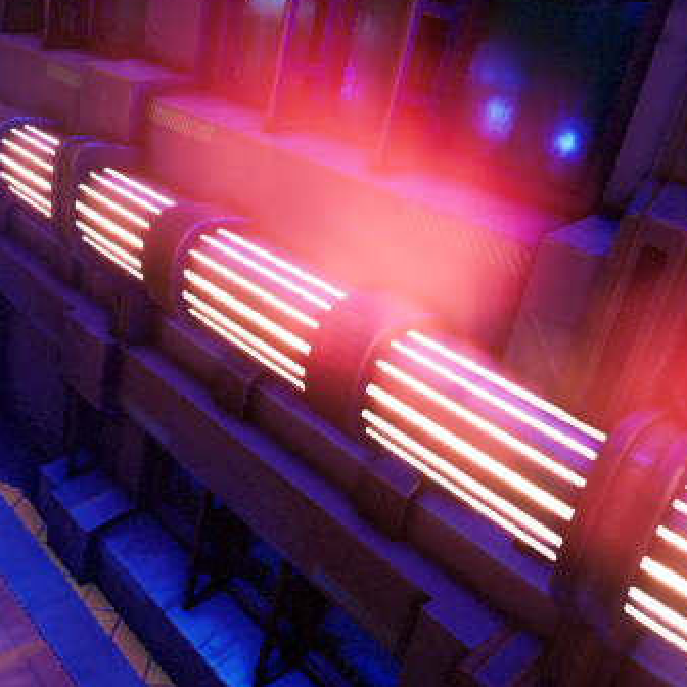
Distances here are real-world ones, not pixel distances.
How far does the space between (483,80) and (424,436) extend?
8.17 feet

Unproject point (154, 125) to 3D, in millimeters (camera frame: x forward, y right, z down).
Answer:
(5887, -1581, -1872)

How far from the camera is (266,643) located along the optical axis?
5.84 metres

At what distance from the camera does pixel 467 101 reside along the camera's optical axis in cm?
444

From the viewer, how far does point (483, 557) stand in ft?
13.9

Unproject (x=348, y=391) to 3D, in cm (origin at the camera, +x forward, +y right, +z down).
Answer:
(364, 5, 27)

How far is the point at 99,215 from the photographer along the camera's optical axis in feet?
18.2

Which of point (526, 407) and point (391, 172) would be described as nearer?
point (526, 407)

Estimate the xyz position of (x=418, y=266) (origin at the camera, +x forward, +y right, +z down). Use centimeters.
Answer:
(400, 48, -47)

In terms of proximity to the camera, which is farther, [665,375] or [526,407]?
[526,407]

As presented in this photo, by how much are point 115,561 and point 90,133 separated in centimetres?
440

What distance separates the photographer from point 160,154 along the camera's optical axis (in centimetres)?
587

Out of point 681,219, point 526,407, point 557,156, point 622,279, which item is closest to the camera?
point 681,219

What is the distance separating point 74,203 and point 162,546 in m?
3.80

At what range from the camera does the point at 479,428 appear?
3.17 m

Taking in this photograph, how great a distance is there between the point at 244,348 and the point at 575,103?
2660 millimetres

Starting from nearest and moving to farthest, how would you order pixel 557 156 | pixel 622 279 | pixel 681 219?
pixel 681 219
pixel 622 279
pixel 557 156

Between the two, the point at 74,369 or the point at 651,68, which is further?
the point at 74,369

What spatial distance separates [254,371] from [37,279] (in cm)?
359

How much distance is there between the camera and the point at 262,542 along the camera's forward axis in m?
6.70

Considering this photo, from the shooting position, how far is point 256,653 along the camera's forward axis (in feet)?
20.9

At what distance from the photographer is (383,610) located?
15.0 feet

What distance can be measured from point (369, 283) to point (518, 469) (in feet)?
5.74
